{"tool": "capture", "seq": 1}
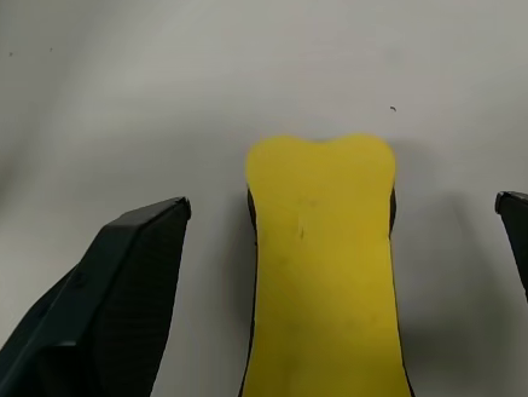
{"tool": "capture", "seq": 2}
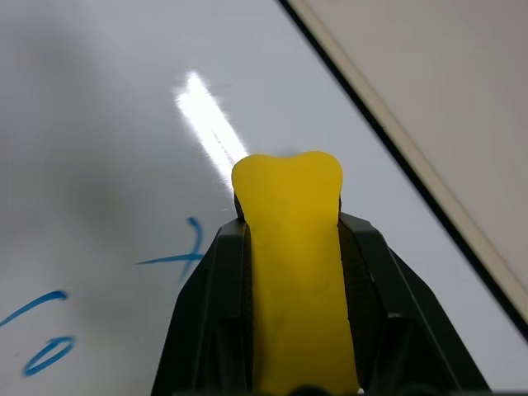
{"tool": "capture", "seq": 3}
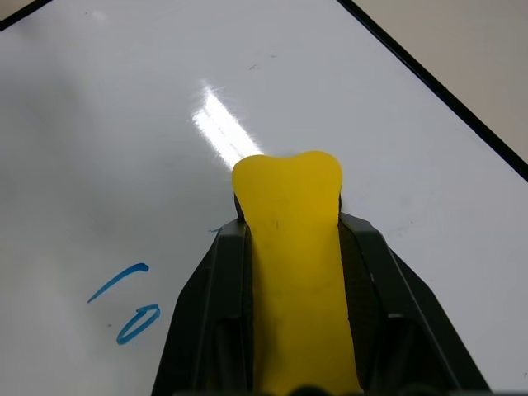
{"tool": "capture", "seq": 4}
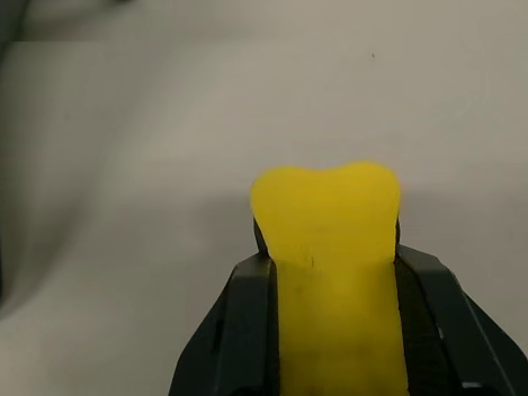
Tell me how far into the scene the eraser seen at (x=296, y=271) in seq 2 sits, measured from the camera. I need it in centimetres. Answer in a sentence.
That's 8.6 cm.
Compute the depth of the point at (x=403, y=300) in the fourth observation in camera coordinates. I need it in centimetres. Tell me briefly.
Maybe 8.4 cm.
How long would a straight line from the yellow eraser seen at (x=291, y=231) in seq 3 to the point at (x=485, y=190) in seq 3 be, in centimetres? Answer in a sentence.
It comes to 8.0 cm.
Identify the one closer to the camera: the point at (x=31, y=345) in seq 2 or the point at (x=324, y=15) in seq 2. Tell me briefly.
Should be the point at (x=31, y=345) in seq 2.
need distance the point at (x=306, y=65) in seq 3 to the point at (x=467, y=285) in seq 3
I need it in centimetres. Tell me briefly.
Somewhere around 10.5 cm.
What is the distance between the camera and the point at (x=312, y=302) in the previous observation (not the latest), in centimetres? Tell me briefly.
8.4 cm from the camera.
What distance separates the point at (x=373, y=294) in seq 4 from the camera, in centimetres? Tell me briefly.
Roughly 8.7 cm.
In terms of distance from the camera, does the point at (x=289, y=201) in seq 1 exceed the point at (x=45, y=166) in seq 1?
no
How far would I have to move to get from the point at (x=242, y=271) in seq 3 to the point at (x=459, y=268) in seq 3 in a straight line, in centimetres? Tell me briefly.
About 8.6 cm apart.
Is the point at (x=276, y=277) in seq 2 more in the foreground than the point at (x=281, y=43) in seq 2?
yes
